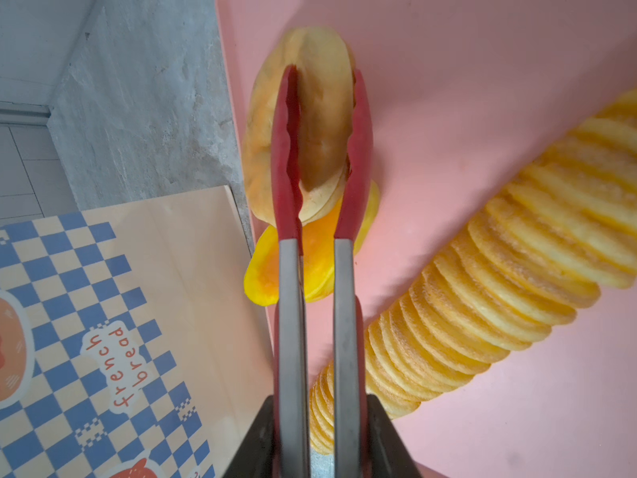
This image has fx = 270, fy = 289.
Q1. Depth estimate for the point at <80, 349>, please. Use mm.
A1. The depth is 165 millimetres.

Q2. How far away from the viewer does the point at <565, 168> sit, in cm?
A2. The camera is 10.5 centimetres from the point at <565, 168>.

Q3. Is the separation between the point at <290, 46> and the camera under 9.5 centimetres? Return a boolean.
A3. false

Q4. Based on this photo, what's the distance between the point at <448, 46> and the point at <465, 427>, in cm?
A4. roughly 21.8 centimetres

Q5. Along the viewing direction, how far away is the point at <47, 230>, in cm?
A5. Close to 17.2 centimetres.

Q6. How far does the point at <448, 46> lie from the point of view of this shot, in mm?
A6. Maybe 137 millimetres.

